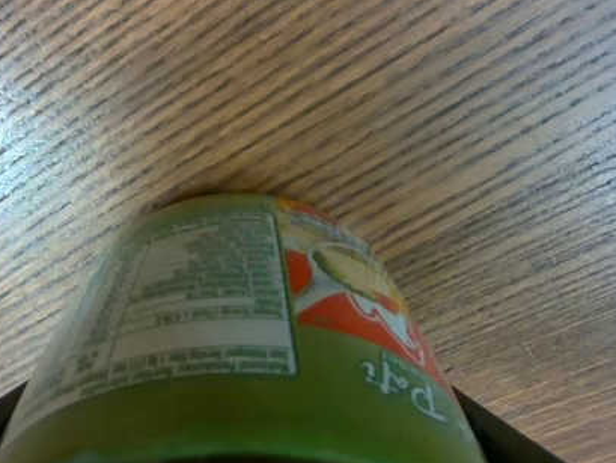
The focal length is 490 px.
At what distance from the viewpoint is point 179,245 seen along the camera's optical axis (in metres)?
0.075

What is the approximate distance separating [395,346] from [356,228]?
36 mm

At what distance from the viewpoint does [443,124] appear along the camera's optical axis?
0.093m

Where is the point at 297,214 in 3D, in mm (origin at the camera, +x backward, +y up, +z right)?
(-88, 3, -2)

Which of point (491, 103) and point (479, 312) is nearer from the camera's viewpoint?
point (491, 103)

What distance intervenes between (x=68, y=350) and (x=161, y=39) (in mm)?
53

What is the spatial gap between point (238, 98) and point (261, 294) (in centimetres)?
3.8

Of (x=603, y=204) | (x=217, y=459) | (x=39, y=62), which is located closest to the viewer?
(x=217, y=459)

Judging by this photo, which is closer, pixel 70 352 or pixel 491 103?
pixel 70 352

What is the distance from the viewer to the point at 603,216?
0.107m

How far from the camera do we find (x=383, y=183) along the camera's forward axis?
97 millimetres

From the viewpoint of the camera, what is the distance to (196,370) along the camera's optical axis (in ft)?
0.183

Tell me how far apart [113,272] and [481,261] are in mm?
75

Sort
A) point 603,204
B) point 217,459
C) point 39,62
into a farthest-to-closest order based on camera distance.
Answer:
point 603,204 > point 39,62 > point 217,459

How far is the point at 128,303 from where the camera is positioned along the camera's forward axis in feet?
0.217

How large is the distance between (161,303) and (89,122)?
1.61 inches

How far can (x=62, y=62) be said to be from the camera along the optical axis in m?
0.079

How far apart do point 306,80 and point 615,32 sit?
0.053 meters

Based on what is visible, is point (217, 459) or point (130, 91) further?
point (130, 91)

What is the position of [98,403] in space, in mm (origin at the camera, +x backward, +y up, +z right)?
(-54, -20, -24)

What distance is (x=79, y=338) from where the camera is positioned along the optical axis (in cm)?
6.5

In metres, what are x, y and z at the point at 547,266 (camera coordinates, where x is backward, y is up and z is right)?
(-0.111, -0.007, 0.050)

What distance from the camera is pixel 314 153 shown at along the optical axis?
0.304ft
